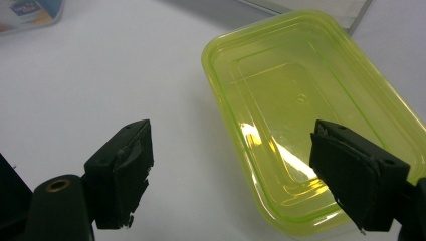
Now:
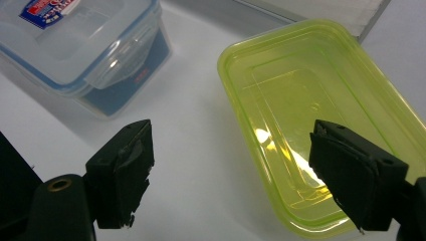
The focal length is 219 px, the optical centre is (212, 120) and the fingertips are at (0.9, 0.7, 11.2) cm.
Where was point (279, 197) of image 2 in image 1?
[265, 194]
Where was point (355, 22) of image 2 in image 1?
[344, 14]
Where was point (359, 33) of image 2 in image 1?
[349, 25]
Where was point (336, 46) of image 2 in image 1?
[325, 39]
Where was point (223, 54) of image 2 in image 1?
[207, 47]
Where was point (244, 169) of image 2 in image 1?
[230, 165]
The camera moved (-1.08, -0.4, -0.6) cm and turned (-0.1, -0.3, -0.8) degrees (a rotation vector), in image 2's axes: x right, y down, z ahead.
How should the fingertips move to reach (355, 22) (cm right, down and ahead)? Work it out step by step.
Same point in image 1: (344, 14)
Lens distortion: small
Without the rotation = (344, 14) rotated by (0.1, 0.3, 0.8) degrees = (347, 15)
Shift in x = 347 - 355 = -8 px, too small to triangulate
Depth ~ 22.4 cm
Right of the camera = (x - centre x) * depth / focal length = (355 - 212) * 22.4 / 219 = 14.6 cm
Down from the camera = (y - centre y) * depth / focal length = (22 - 120) * 22.4 / 219 = -10.0 cm
Offset = (right, down, depth) - fingertips = (14.6, -10.0, 22.4) - (0.9, 0.7, 11.2) = (13.7, -10.7, 11.2) cm
If I closed now, would that point be between the fingertips? no
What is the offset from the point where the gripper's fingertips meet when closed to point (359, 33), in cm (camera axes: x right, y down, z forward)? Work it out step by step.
Same point in image 1: (349, 25)
Lens distortion: small
Without the rotation = (349, 25) rotated by (0.1, 0.3, 0.8) degrees = (352, 26)
Shift in x = 352 - 359 = -7 px, too small to triangulate
Depth ~ 21.8 cm
Right of the camera = (x - centre x) * depth / focal length = (359 - 212) * 21.8 / 219 = 14.6 cm
Down from the camera = (y - centre y) * depth / focal length = (33 - 120) * 21.8 / 219 = -8.7 cm
Offset = (right, down, depth) - fingertips = (14.6, -8.7, 21.8) - (0.9, 0.7, 11.2) = (13.7, -9.4, 10.6) cm
If I closed now, would that point be between the fingertips? no
